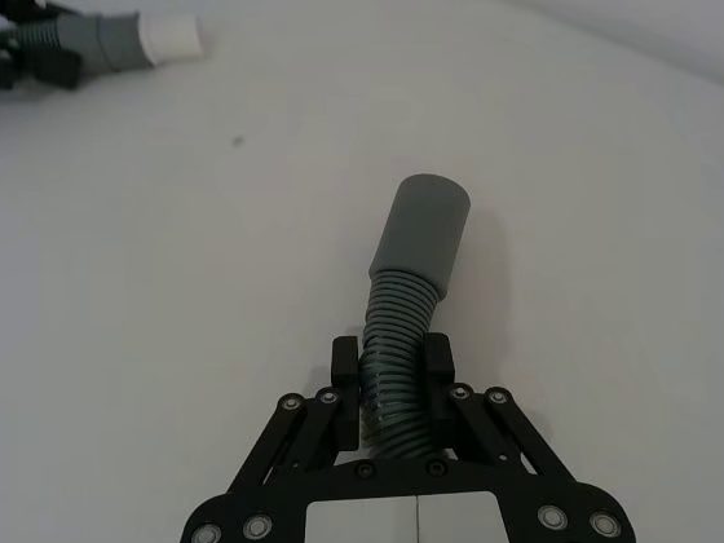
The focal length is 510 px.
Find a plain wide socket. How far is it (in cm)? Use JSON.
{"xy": [422, 226], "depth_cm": 18.1}
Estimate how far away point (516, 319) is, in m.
0.177
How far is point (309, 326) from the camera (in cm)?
18.1
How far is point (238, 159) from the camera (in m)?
0.216
